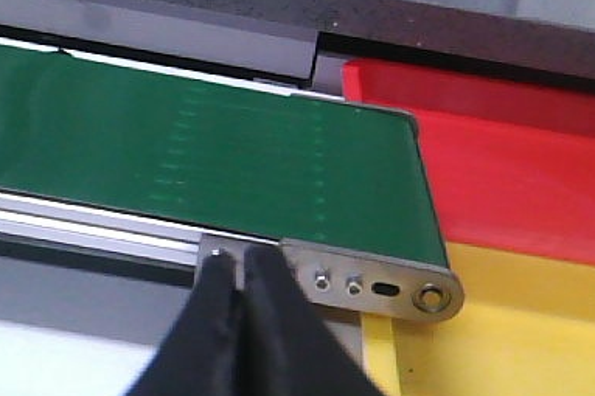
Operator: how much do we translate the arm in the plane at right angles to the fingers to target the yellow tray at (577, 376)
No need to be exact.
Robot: Right by 16 cm, then down by 18 cm.
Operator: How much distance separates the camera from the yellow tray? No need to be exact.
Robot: Around 37 cm.
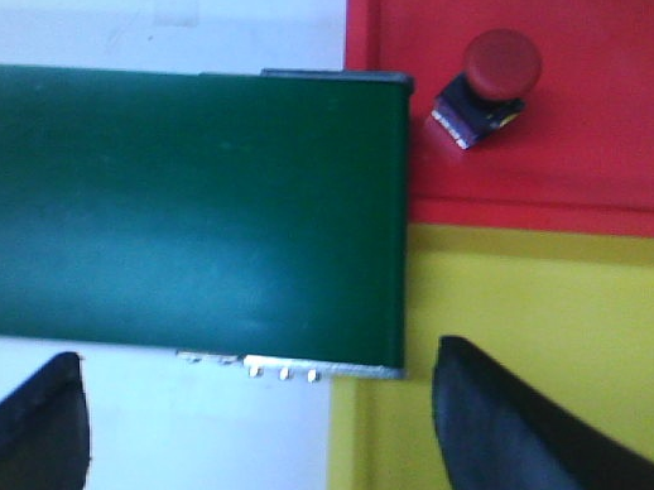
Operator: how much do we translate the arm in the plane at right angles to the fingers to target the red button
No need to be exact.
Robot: Right by 12 cm, then up by 4 cm.
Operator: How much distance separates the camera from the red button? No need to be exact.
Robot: Around 31 cm.
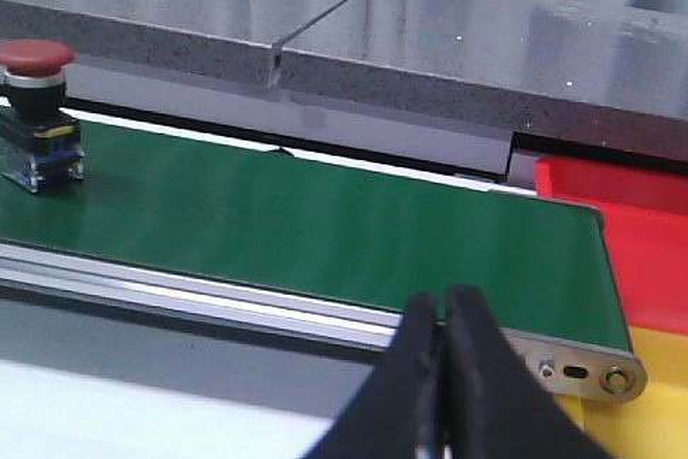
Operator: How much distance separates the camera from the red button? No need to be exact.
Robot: Around 37 cm.
